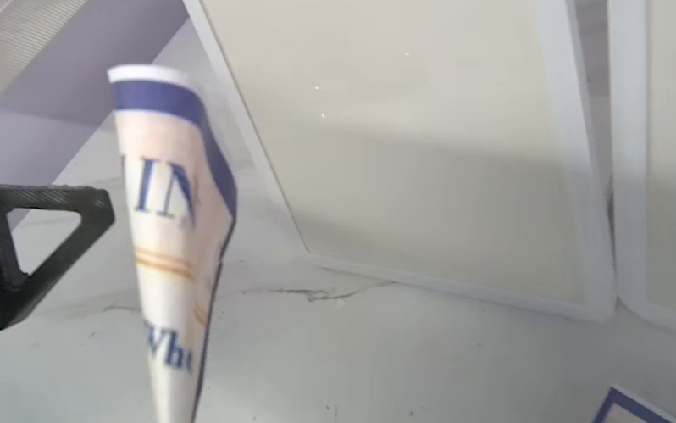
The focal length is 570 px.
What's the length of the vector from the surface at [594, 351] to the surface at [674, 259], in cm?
5.9 centimeters
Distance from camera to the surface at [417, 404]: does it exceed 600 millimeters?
No
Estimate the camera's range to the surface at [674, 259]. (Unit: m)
0.257 meters
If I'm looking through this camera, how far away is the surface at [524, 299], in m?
0.316 meters
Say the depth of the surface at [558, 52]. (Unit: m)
0.223 meters
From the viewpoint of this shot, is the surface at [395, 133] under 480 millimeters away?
Yes
